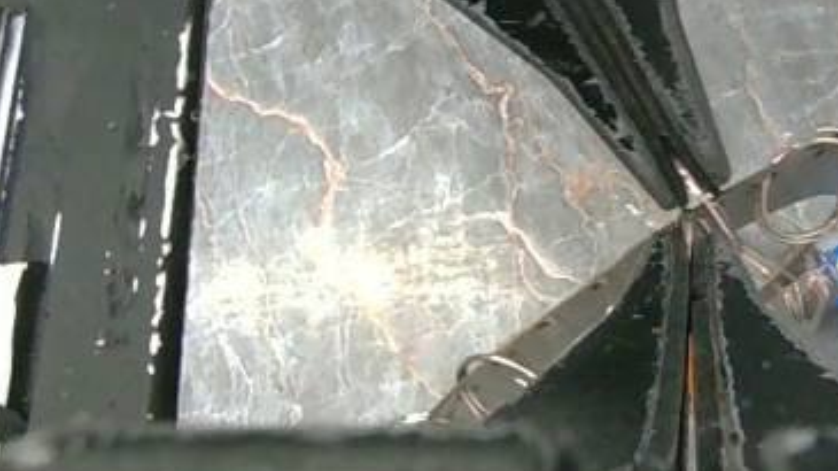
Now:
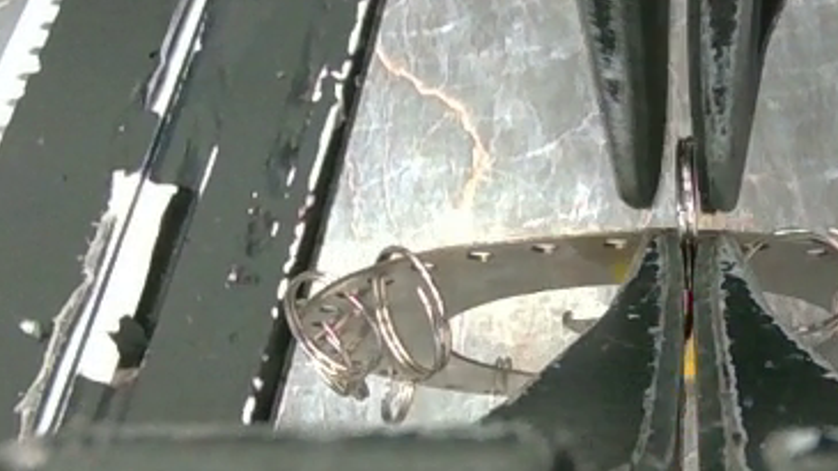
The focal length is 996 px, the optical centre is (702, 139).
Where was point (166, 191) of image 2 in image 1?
[15, 270]
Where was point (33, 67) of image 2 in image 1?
out of view
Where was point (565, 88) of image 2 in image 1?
[407, 79]
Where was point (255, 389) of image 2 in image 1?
hidden
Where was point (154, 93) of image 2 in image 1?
out of view
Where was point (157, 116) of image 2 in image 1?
out of view
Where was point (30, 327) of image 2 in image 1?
out of view
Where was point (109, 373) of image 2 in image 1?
out of view
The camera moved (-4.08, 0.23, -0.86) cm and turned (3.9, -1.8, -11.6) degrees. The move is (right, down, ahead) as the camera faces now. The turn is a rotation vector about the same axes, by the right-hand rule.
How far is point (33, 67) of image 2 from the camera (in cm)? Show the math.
In image 1: out of view, so can't triangulate
Depth by eye: about 36.5 cm
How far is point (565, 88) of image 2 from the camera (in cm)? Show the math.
In image 1: (407, 79)
Lens distortion: small
With the camera's turn undone = (407, 79) rotated by (-3.9, 1.8, 11.6) degrees = (453, 92)
Parallax in x = 453 - 565 = -112 px
Pixels from centre = 453 - 702 = -249 px
Depth = (focal length * move right - pixels from centre * move ahead) / parallax = (996 * (-4.08) - (-249) * (-0.86)) / (-112) = (-4063.68 - 214.14) / (-112) = -4277.82 / (-112) = 38.2 cm
